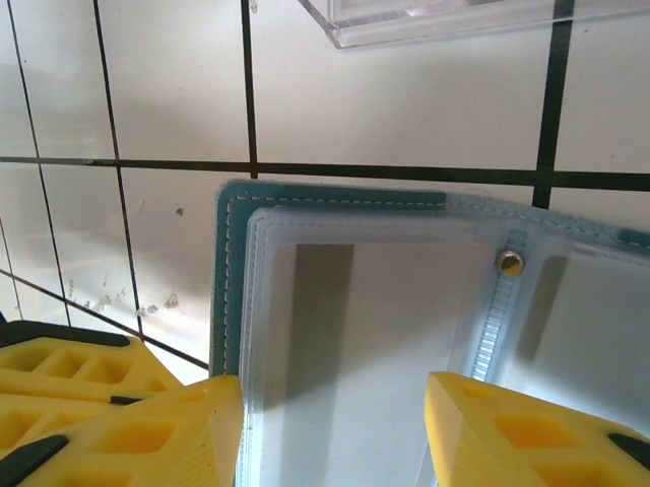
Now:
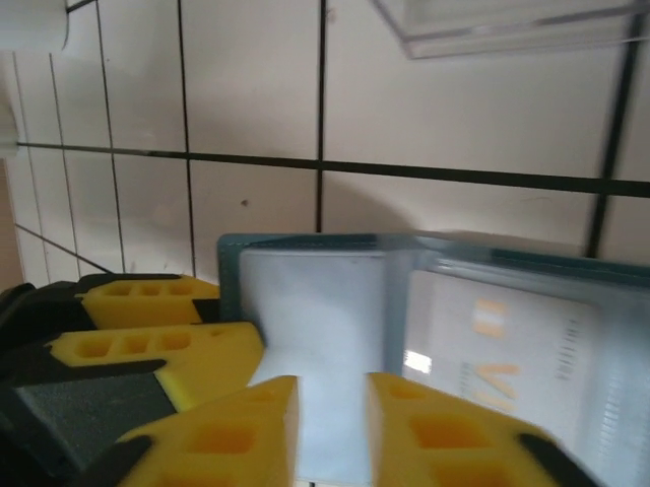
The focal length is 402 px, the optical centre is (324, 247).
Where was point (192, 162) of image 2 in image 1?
[123, 170]
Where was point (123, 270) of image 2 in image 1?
[62, 292]
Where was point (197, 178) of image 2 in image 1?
[130, 187]
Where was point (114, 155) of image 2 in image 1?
[41, 165]
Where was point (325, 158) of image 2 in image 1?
[258, 160]
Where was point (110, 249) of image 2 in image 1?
[47, 267]
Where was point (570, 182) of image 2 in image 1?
[508, 175]
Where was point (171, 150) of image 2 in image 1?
[100, 158]
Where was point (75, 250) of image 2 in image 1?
[10, 270]
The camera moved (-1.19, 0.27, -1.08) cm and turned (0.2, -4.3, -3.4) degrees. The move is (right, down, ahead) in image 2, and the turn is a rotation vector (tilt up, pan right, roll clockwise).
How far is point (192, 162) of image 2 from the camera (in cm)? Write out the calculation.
In image 1: (123, 170)
Lens distortion: small
With the camera's turn undone = (123, 170) rotated by (-0.2, 4.3, 3.4) degrees = (164, 163)
Disparity in x = 164 - 192 = -28 px
Pixels from centre = 164 - 324 = -160 px
Depth = (focal length * move right - pixels from centre * move ahead) / disparity = (402 * (-1.19) - (-160) * (-1.08)) / (-28) = (-478.38 - 172.8) / (-28) = -651.18 / (-28) = 23.3 cm
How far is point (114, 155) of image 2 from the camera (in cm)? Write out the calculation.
In image 1: (41, 165)
Lens distortion: small
With the camera's turn undone = (41, 165) rotated by (-0.2, 4.3, 3.4) degrees = (89, 155)
Disparity in x = 89 - 114 = -25 px
Pixels from centre = 89 - 324 = -235 px
Depth = (focal length * move right - pixels from centre * move ahead) / disparity = (402 * (-1.19) - (-235) * (-1.08)) / (-25) = (-478.38 - 253.8) / (-25) = -732.18 / (-25) = 29.3 cm
